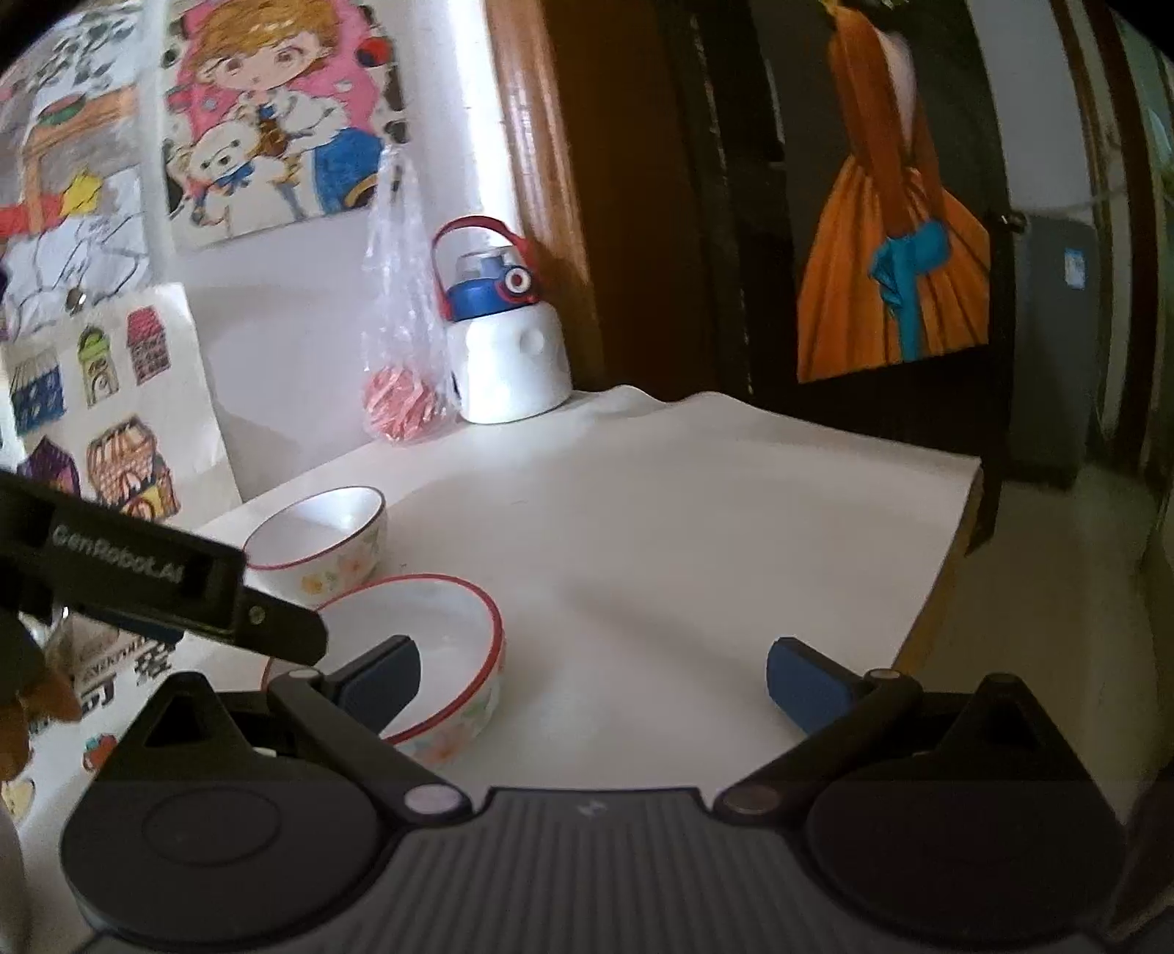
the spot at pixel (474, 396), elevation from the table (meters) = 0.03
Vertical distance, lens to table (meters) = 0.14
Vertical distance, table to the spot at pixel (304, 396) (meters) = 0.07
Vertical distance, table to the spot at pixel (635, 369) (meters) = 0.00
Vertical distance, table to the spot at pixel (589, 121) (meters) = 0.29
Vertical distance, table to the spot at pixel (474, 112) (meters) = 0.34
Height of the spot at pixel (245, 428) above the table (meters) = 0.06
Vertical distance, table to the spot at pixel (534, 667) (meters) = 0.00
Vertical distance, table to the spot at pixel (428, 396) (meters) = 0.04
